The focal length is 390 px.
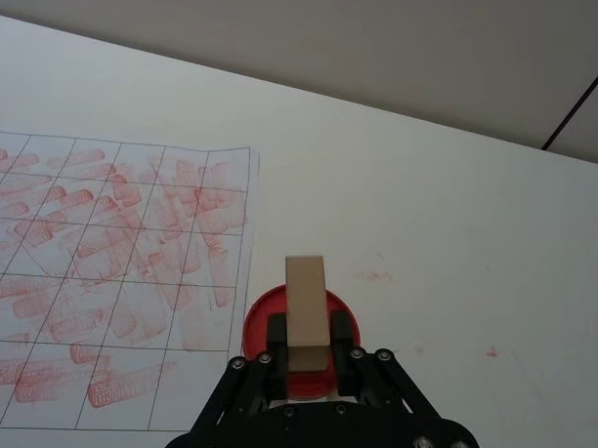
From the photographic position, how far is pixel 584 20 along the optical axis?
0.277 metres

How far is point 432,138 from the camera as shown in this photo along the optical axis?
0.335 metres

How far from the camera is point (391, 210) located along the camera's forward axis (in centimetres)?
28.7

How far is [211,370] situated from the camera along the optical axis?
0.202 meters

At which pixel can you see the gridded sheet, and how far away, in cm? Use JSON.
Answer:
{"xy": [105, 272], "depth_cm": 22.8}

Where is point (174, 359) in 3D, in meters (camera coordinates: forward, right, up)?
(0.203, -0.066, -0.072)

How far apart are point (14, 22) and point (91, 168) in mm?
214

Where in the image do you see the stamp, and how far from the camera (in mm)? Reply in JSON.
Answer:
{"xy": [308, 311], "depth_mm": 159}

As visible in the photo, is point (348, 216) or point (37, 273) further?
point (348, 216)

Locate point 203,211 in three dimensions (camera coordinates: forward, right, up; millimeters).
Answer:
(266, -66, 9)

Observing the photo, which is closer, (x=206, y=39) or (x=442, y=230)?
(x=442, y=230)

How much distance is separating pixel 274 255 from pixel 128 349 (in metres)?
0.101

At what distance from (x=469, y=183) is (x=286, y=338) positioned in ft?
0.737

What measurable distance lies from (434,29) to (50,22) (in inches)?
14.95

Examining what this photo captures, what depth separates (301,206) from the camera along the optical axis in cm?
28.0

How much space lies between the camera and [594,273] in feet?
0.897

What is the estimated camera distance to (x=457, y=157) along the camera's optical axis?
325mm

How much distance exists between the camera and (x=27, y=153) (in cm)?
27.5
